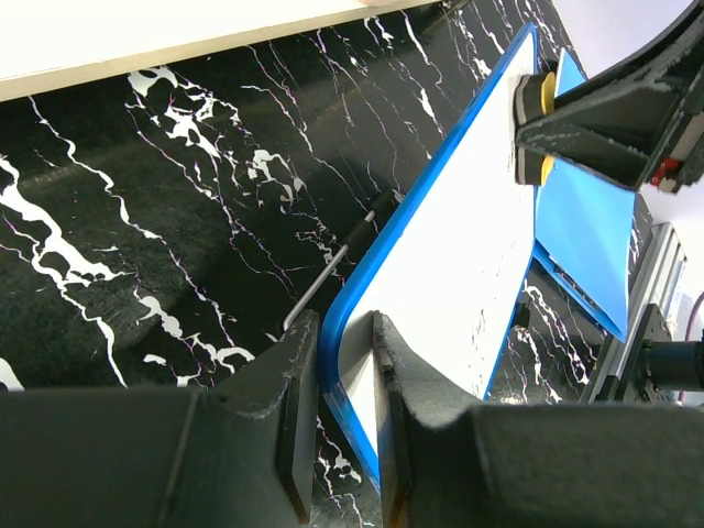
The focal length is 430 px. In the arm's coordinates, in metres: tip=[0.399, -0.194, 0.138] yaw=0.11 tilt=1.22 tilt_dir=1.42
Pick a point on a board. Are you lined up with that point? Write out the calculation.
Board: at (443, 270)
Going straight down, the gripper lands at: (348, 323)
Error right in the picture ~ 0.062 m
Error up in the picture ~ 0.031 m
Picture right, in the arm's axes = (cos(yaw), sin(yaw)) = (cos(0.11), sin(0.11)) = (0.994, 0.110)
Picture up, in the arm's axes = (-sin(yaw), cos(yaw)) = (-0.110, 0.994)
Move = error right * picture right + error up * picture up = 0.062 * (0.994, 0.110) + 0.031 * (-0.110, 0.994) = (0.058, 0.038) m
Goal = tip + move = (0.399, -0.194) + (0.058, 0.038) = (0.457, -0.156) m
Distance to move = sqrt(0.058**2 + 0.038**2) = 0.069 m
Lined up (within 0.02 m)? 0.069 >= 0.02, so no
